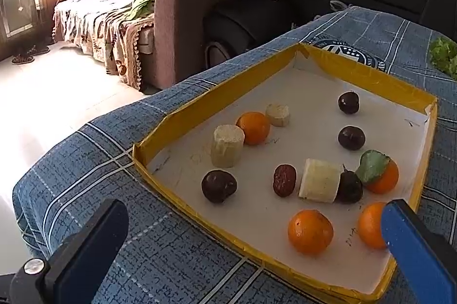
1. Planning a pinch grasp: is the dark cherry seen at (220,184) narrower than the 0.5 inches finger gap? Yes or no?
no
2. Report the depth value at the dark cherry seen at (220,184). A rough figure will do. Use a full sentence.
The camera sees the dark cherry seen at (220,184) at a depth of 9 inches.
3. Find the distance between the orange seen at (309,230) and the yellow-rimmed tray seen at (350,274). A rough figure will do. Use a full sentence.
Going straight from the orange seen at (309,230) to the yellow-rimmed tray seen at (350,274) covers 2 inches.
